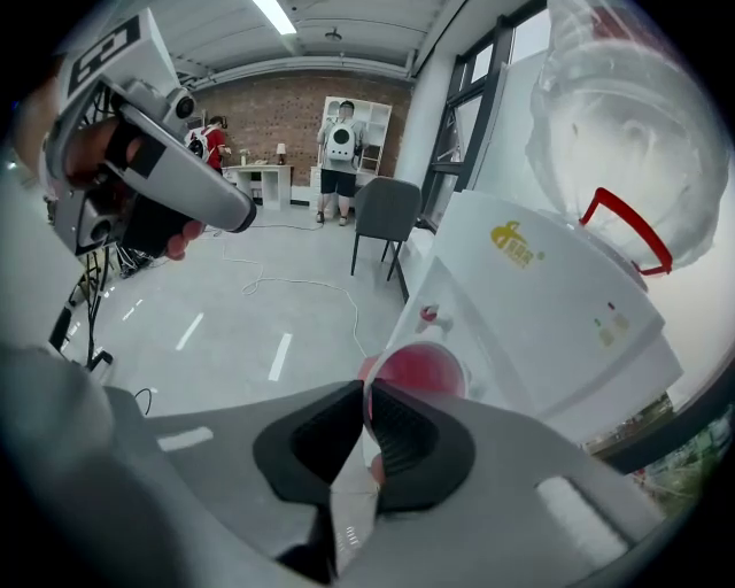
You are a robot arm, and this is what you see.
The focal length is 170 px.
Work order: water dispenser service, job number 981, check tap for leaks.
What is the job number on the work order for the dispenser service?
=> Job number 981
So how far away from us is the red tap at column 428, row 312 in this picture, in cm?
=> 24 cm
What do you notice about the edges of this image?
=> The corners are dark and the view is curved, as with a fisheye lens.
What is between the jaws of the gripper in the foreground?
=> The gripper is holding the edge of a pinkish cup.
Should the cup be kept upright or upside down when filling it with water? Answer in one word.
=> Upright
